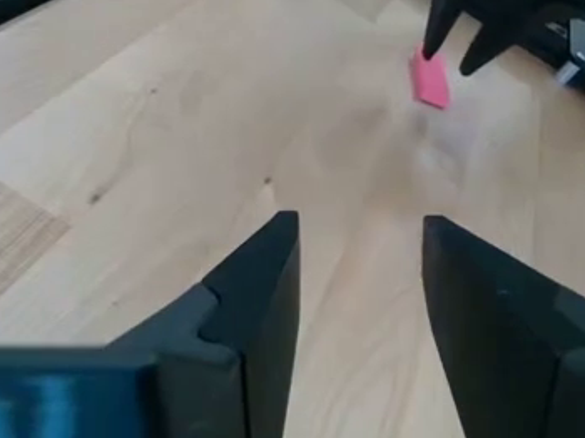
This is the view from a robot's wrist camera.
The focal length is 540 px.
The eraser near (432, 81) sits 275 millimetres from the gripper's fingertips.
